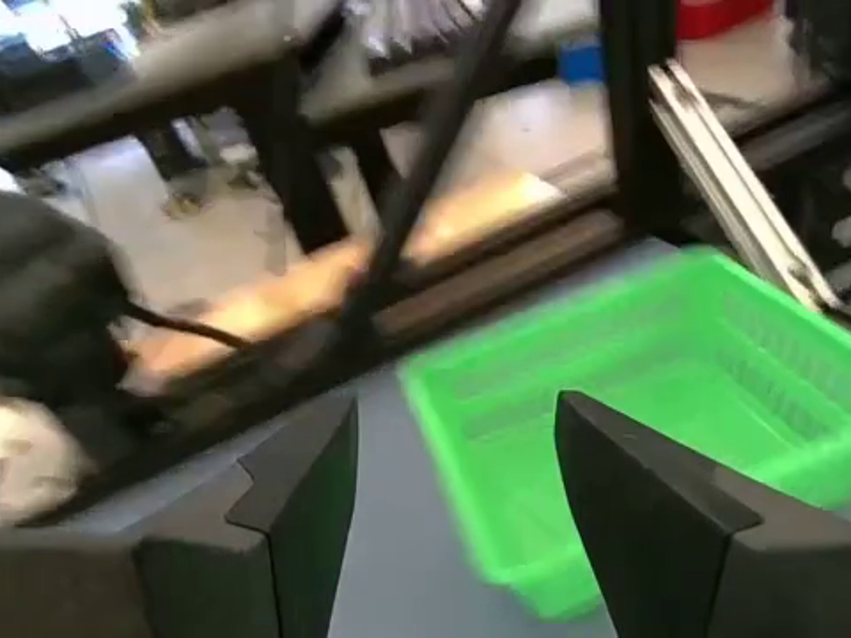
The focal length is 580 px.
- lateral move to align with the green basket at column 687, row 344 (centimetres; use signs: + is right): 12.9
